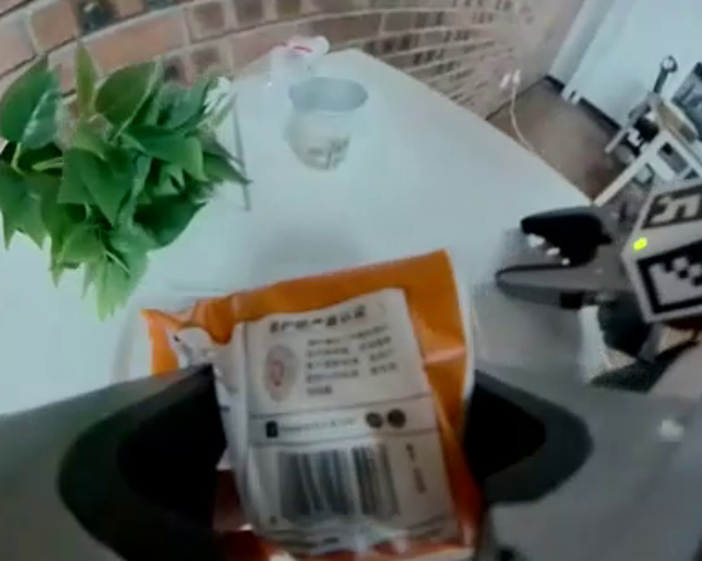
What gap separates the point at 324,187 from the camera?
0.254 m

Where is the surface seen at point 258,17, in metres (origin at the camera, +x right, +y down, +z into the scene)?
(-0.112, -0.341, 0.248)

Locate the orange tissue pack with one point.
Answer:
(331,355)

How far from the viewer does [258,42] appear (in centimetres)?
27.9

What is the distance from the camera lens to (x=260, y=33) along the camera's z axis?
269 mm

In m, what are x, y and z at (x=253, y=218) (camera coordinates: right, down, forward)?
(-0.084, -0.053, 0.223)

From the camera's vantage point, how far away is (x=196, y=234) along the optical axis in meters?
0.204

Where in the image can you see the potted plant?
(101, 174)

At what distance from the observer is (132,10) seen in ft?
0.466

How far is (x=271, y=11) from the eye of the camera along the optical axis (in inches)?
9.91

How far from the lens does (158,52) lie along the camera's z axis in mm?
199

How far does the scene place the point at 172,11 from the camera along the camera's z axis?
0.173 meters
